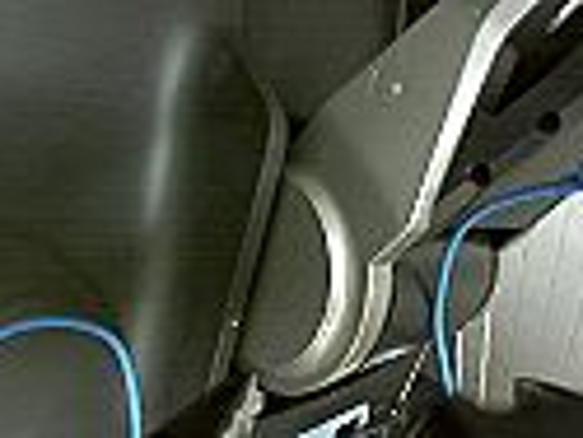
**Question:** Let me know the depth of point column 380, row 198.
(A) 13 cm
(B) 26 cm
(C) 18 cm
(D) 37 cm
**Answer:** C

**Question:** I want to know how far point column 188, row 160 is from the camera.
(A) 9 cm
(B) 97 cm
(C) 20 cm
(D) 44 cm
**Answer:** C

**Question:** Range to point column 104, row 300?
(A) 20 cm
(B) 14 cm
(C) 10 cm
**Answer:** A

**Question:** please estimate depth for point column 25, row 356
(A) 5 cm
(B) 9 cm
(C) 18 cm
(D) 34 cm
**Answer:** C

